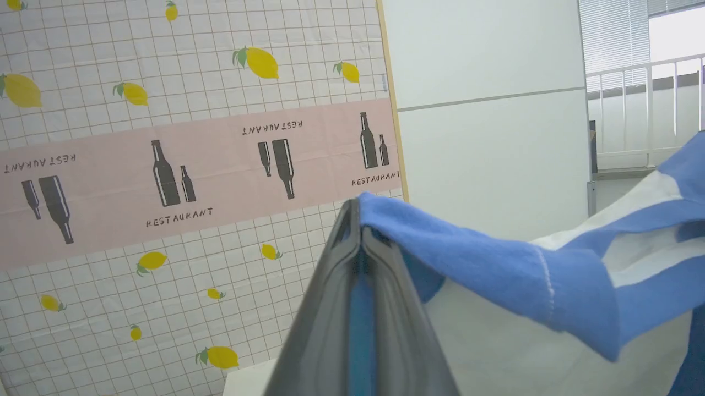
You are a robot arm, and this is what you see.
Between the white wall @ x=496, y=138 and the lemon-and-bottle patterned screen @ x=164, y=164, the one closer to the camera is the lemon-and-bottle patterned screen.
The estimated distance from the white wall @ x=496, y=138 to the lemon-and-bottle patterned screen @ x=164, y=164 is 126.0 centimeters.
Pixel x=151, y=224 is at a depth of 71.5 centimeters.
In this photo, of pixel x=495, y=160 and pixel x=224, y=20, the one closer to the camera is pixel x=224, y=20.
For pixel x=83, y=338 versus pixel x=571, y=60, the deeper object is pixel x=571, y=60.
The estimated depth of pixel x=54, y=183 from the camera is 64.1 centimeters.
